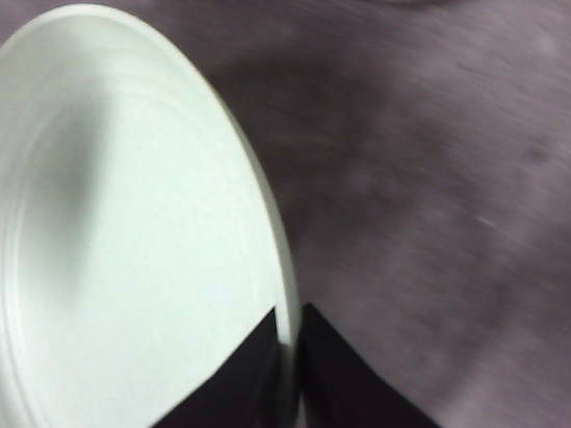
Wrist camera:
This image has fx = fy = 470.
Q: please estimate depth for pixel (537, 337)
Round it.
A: 17 cm
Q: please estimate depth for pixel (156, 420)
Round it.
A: 16 cm
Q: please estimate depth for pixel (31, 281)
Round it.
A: 20 cm
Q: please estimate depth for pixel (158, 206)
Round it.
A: 16 cm
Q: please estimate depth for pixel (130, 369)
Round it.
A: 16 cm
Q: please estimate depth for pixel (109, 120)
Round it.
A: 17 cm
